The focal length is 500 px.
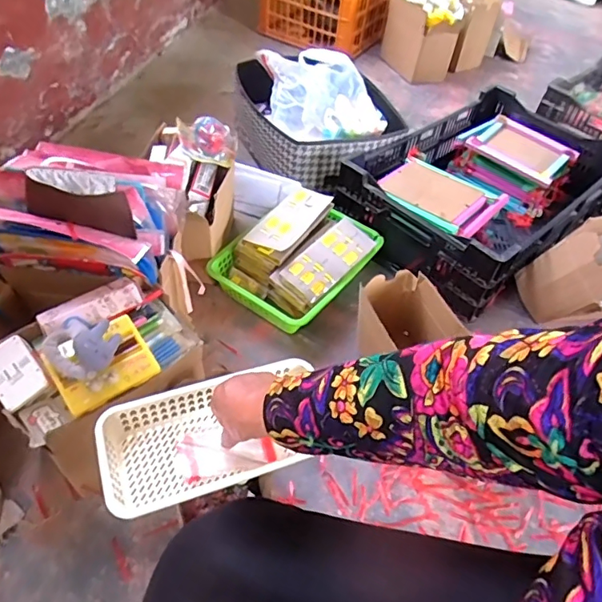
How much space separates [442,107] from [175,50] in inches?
39.24

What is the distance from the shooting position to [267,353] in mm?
928

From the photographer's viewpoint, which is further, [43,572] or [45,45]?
[45,45]

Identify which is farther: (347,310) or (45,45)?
(45,45)

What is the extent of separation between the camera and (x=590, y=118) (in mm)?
1286

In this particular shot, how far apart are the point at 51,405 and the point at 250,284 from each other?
0.47 meters

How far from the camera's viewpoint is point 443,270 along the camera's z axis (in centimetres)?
104.2

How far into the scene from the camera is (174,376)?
668 mm

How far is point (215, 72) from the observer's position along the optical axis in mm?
1774

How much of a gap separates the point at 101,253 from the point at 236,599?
51.0 cm

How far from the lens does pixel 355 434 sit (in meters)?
0.42

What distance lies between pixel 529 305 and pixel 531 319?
1.26 inches

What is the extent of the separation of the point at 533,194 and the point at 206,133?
82.0 centimetres

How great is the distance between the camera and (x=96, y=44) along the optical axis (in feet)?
4.74

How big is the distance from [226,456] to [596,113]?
4.251ft

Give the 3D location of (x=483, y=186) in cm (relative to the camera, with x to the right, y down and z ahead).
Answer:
(49.0, -30.7, 134.6)

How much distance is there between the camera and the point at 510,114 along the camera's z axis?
4.439 feet

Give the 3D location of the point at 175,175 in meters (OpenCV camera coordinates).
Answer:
(-0.198, -0.197, 0.785)

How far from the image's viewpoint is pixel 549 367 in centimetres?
26.5

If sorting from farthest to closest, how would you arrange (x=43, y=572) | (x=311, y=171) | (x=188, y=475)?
(x=311, y=171) > (x=43, y=572) > (x=188, y=475)

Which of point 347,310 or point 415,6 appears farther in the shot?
point 415,6

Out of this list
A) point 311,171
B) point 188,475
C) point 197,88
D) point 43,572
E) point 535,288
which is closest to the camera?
point 188,475

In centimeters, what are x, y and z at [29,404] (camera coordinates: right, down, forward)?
(-33.0, 12.6, 60.3)
